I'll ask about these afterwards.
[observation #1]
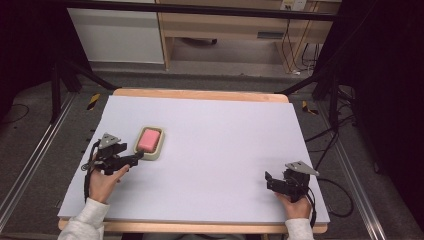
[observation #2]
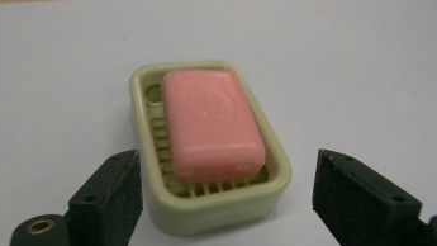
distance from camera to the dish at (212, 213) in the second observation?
about 15.0 cm
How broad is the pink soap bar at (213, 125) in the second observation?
about 5.2 cm
